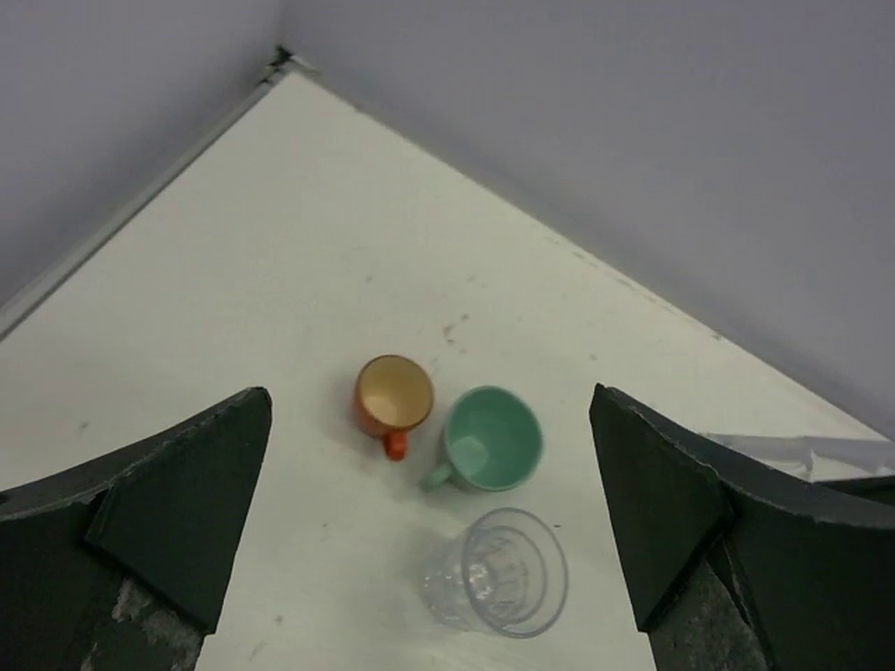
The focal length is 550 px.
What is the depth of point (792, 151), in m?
0.588
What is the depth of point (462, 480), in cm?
43.4
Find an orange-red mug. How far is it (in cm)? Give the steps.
Pixel: (393, 387)
Opposite edges: (370, 434), (412, 362)
Apparent size = √((412 - 370)² + (434 - 362)²) = 83 px
Physical size ≈ 6.7 cm
Depth = focal length · physical size / apparent size = 550 · 6.7 / 83 = 44.4 cm
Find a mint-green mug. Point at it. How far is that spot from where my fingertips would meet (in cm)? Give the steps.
Where the fingertips would meet: at (426, 429), depth ≈ 14.8 cm
Mint-green mug: at (492, 434), depth ≈ 49.7 cm
Ahead = object depth - fingertip depth = 49.7 - 14.8 = 34.9 cm
Right of the fingertips ≈ 4.2 cm
Down from the fingertips ≈ 6.1 cm
Straight-line distance = √(ahead² + right² + down²) = √(34.9² + 4.2² + 6.1²) = 35.7 cm
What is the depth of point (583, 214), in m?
0.722
